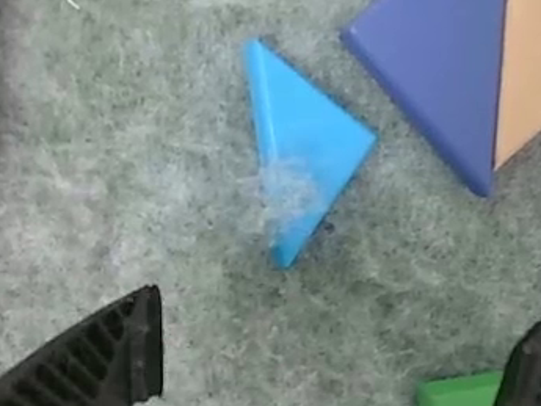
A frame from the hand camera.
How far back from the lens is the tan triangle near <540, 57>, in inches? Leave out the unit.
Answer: 6.1
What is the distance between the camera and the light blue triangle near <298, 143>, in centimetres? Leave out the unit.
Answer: 14.6
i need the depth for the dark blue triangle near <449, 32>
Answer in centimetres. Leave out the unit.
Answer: 15.1
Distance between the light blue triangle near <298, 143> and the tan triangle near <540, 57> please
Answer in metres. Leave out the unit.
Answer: 0.055
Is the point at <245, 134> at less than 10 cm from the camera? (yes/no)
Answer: no
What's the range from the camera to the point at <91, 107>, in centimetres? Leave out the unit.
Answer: 14.9
